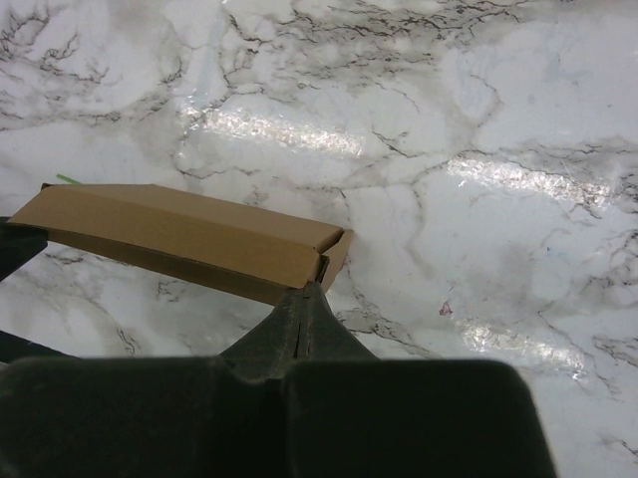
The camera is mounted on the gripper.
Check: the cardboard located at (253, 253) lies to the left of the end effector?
yes
